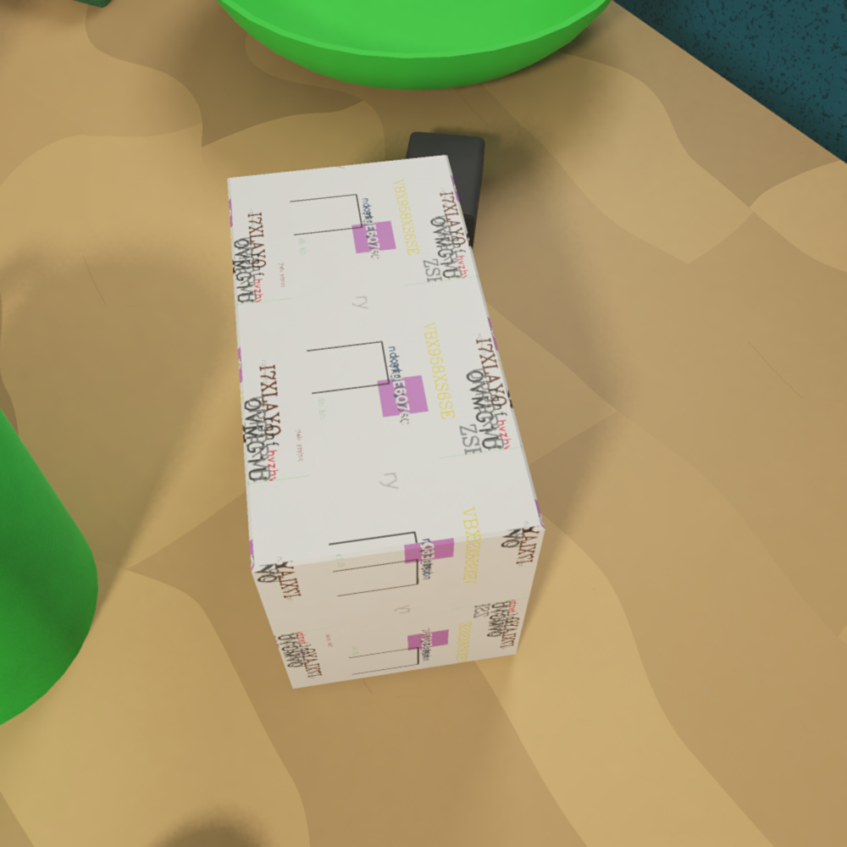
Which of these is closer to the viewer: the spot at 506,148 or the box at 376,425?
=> The box at 376,425 is nearer.
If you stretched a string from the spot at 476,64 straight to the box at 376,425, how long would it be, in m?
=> Roughly 0.197 m.
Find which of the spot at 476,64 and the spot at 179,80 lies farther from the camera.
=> It would be the spot at 179,80.
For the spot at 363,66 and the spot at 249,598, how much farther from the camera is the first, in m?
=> The gap is 0.079 m.
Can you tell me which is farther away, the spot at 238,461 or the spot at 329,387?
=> The spot at 238,461 is further.
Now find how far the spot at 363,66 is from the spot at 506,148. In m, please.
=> 0.069 m
